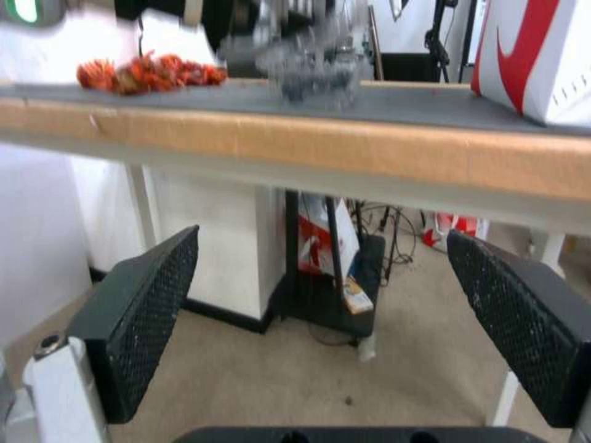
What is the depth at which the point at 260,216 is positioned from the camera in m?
1.110

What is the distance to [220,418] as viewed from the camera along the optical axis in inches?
36.94

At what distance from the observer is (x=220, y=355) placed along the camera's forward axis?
3.710 ft

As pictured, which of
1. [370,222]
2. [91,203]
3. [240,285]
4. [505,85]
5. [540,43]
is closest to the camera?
[540,43]

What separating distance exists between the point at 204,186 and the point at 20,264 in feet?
2.765

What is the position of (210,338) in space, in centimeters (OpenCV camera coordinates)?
(-34.1, 33.8, 119.8)

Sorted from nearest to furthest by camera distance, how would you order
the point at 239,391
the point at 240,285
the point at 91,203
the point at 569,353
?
the point at 569,353
the point at 239,391
the point at 240,285
the point at 91,203

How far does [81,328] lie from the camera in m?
0.072

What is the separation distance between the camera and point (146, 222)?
3.833 feet

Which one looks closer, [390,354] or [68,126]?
[68,126]

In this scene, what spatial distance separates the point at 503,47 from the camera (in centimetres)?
27.2

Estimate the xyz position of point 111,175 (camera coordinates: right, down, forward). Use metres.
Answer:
(-0.811, -0.169, 1.306)

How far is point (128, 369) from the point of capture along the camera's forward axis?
0.075m

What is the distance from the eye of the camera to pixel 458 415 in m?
0.947

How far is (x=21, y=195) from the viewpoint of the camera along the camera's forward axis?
120.1 cm

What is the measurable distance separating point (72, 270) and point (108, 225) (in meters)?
0.246

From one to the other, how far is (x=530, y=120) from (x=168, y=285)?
26.2cm

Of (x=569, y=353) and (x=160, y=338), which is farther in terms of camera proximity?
(x=160, y=338)

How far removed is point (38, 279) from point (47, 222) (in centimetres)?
18.9

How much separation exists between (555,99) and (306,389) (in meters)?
0.962

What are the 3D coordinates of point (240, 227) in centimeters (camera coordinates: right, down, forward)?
(-20.6, 0.4, 110.8)

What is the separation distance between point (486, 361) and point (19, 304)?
6.189ft

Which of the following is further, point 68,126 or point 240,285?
point 240,285
